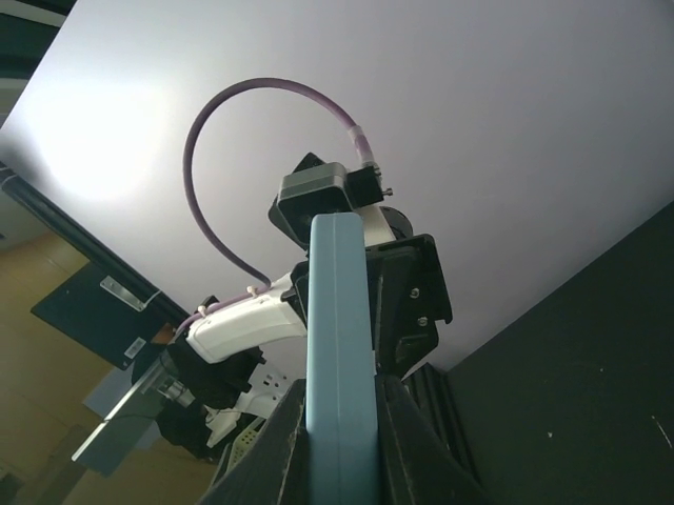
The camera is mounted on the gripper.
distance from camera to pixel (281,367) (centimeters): 91.3
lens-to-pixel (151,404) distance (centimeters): 98.6
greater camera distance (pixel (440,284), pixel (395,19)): pixel (395,19)
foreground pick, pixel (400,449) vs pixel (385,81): pixel (400,449)
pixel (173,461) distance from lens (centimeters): 295.2
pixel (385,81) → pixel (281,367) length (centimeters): 62.1
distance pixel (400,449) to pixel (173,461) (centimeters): 344.7
